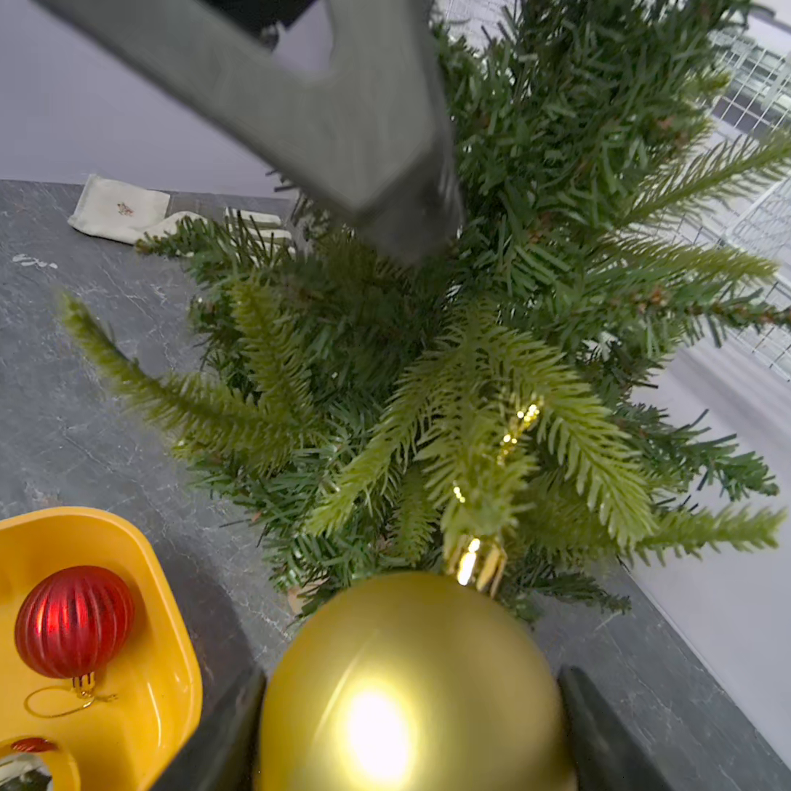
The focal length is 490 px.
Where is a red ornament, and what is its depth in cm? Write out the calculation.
Location: (73, 621)
Edge pixels: (33, 588), (115, 655)
Size in pixels = √((115 - 33)² + (655 - 588)²) = 106 px
Actual size ≈ 5.6 cm
Distance from the camera = focal length · actual size / size in pixels = 490 · 5.6 / 106 = 25.9 cm
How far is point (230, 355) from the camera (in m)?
0.18
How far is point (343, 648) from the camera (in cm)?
7.4
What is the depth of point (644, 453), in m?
0.19
